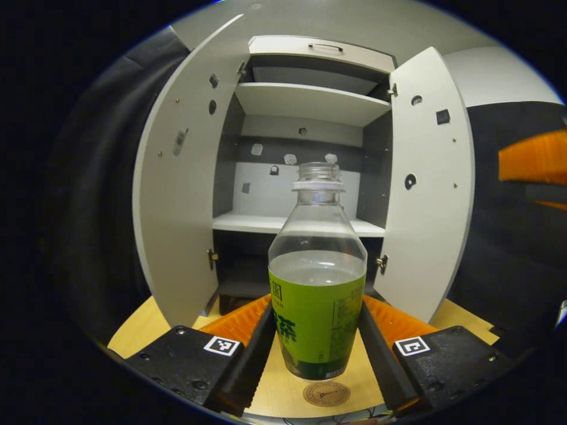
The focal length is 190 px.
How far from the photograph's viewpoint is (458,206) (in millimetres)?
209

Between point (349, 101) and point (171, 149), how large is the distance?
50.8cm

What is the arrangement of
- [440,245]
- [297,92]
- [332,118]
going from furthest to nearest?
[332,118] > [297,92] > [440,245]

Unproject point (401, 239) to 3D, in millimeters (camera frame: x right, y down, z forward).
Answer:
(267, 72, 364)

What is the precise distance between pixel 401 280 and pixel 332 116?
65.5 centimetres

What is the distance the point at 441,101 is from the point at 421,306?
1.575ft

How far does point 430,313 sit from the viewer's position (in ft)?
0.729

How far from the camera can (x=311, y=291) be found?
0.295 ft

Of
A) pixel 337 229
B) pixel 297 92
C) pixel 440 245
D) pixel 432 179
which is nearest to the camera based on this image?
pixel 337 229

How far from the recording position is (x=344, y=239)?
4.11 inches

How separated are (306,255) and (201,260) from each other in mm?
349

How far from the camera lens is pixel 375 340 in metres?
0.071

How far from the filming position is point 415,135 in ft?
1.042

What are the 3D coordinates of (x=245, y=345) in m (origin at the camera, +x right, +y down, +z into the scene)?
(-0.025, 0.079, 0.076)

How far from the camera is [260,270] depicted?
0.594 m

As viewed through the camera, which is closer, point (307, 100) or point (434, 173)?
point (434, 173)

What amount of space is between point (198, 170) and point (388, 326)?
392 millimetres

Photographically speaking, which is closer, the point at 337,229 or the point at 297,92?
the point at 337,229

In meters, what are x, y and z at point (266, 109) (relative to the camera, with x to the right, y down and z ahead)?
(-0.079, -0.426, 0.599)

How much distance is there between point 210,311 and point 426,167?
0.740m

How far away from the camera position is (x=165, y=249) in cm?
23.8

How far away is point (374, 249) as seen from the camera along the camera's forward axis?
1.611 ft

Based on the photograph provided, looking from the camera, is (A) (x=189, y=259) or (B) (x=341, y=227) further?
(A) (x=189, y=259)
